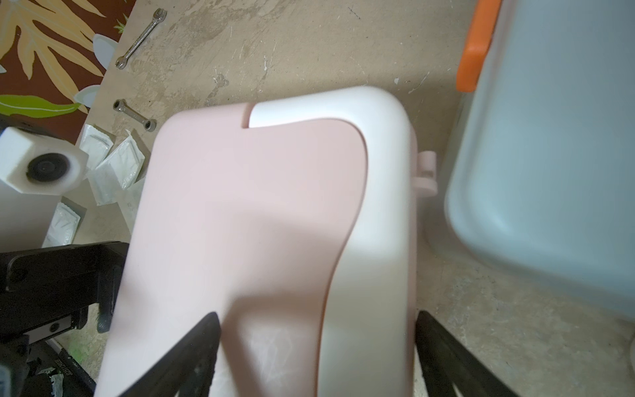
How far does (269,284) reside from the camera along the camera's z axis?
93mm

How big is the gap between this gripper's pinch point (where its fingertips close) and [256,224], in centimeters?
4.9

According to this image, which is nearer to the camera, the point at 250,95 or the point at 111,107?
the point at 250,95

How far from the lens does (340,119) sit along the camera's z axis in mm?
98

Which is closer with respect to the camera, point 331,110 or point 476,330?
point 331,110

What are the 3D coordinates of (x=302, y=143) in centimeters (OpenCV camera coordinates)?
(-0.6, -2.3, 10.2)

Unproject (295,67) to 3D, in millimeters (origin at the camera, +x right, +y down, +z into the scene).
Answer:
(-28, -170, 314)

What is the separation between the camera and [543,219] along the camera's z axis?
0.07m

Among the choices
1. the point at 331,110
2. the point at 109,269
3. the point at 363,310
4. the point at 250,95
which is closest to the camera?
the point at 363,310

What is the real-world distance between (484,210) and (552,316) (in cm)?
18.2

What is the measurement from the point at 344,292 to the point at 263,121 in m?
0.08

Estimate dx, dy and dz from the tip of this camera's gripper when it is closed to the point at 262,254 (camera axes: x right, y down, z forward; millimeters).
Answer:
(-24, -28, 2)

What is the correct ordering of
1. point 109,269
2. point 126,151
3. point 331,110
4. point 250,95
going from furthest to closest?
1. point 126,151
2. point 250,95
3. point 109,269
4. point 331,110

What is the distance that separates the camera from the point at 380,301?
7.8 centimetres

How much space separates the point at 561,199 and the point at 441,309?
0.548 feet

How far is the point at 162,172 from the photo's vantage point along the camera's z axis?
132mm

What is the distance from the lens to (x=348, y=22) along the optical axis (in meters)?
0.30

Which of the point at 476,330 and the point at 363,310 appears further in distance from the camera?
the point at 476,330

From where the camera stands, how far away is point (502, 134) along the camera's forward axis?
77 millimetres

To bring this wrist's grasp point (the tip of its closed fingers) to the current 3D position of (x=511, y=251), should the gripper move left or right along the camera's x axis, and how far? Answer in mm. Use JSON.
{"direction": "right", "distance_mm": 65}

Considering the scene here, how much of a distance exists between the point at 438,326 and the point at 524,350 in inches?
6.59

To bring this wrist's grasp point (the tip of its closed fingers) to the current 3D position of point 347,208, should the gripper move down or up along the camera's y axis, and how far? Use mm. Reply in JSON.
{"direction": "up", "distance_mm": 47}

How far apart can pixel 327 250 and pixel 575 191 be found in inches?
3.09

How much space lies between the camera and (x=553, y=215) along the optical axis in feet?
0.22

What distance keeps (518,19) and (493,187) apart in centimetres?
6.5

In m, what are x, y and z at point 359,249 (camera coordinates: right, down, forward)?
(0.016, 0.018, 0.083)

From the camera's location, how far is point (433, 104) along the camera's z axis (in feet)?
0.79
